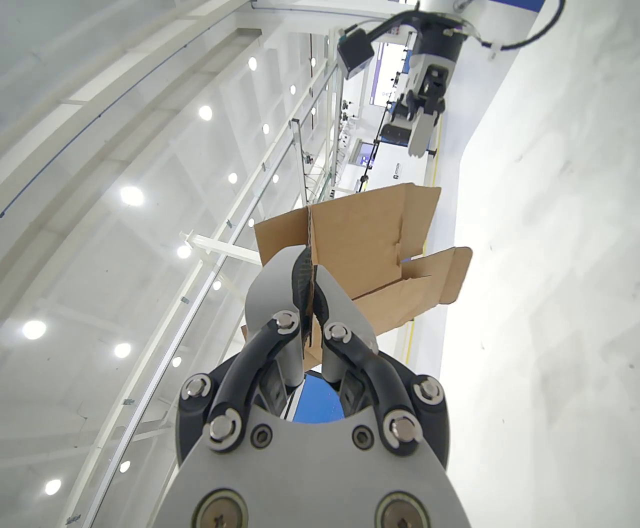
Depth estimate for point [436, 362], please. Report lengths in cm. 192.1 cm
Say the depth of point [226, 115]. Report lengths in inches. 171.1 in
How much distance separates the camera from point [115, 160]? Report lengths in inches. 127.5 in
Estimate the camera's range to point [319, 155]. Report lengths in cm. 656.3 cm
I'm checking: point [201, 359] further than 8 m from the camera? no
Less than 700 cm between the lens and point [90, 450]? yes
